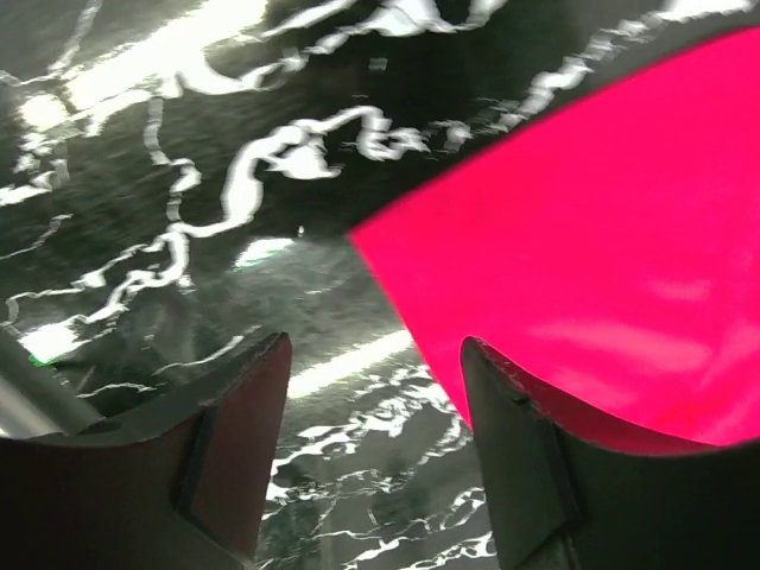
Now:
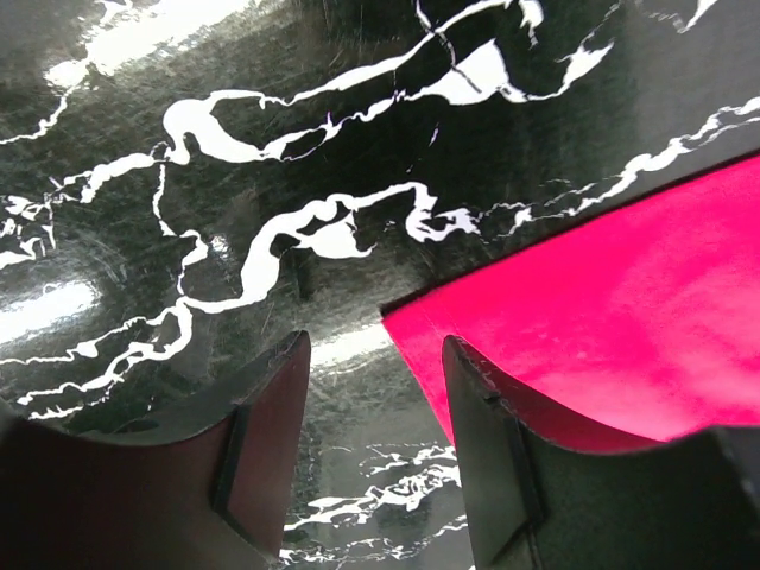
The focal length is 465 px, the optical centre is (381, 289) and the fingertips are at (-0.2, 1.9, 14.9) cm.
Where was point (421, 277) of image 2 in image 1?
[382, 194]
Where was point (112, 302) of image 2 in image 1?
[115, 230]
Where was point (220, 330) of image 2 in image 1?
[211, 254]
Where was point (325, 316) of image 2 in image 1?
[302, 235]
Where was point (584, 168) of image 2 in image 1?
[508, 87]
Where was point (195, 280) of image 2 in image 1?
[188, 206]
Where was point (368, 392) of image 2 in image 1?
[345, 311]
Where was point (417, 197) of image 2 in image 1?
[374, 120]
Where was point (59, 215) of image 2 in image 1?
[70, 149]
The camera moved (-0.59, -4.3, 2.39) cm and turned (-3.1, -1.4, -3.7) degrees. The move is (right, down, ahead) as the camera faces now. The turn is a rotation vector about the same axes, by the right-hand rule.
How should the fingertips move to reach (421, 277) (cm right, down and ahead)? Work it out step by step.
Same point in image 1: (382, 194)
Lens distortion: small
Corrected for the turn = (382, 194) rotated by (3.1, 1.4, 3.7) degrees = (400, 168)
Parallax in y = 168 - 277 = -109 px
Pixels from centre = 168 - 289 = -121 px
Depth = (focal length · move down - pixels from centre · move ahead) / parallax = (465 · (-4.3) - (-121) · 2.39) / (-109) = (-1999.5 - (-289.19)) / (-109) = -1710.31 / (-109) = 15.7 cm
Right of the camera = (x - centre x) · depth / focal length = (421 - 381) · 15.7 / 465 = 1.4 cm
Down from the camera = (y - centre y) · depth / focal length = (277 - 289) · 15.7 / 465 = -0.4 cm
Offset = (right, down, depth) - fingertips = (1.4, -0.4, 15.7) - (-0.2, 1.9, 14.9) = (1.6, -2.3, 0.8) cm
Is that point where the fingertips would close? no
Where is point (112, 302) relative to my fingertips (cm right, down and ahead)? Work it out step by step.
Same point in image 1: (115, 230)
Lens distortion: small
Corrected for the turn = (115, 230) rotated by (3.1, 1.4, 3.7) degrees = (133, 189)
Parallax in y = 189 - 302 = -113 px
Pixels from centre = 189 - 289 = -100 px
Depth = (focal length · move down - pixels from centre · move ahead) / parallax = (465 · (-4.3) - (-100) · 2.39) / (-113) = (-1999.5 - (-239)) / (-113) = -1760.5 / (-113) = 15.6 cm
Right of the camera ≈ -9.2 cm
Down from the camera ≈ 0.4 cm
Offset = (right, down, depth) - fingertips = (-9.2, 0.4, 15.6) - (-0.2, 1.9, 14.9) = (-9.0, -1.5, 0.7) cm
Is that point where the fingertips would close? no
